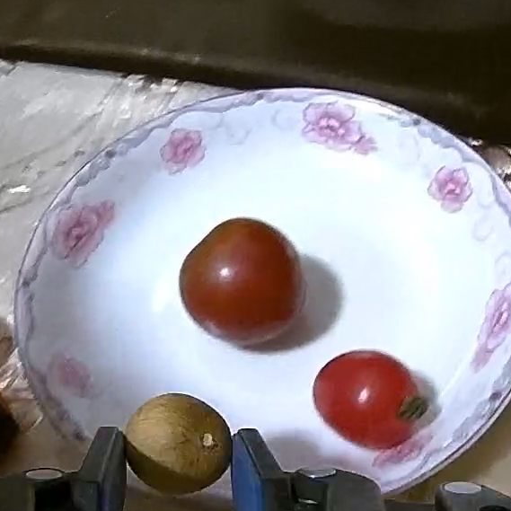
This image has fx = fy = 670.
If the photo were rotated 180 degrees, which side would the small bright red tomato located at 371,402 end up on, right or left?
Left
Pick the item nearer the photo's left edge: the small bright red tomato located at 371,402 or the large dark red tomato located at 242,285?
The large dark red tomato
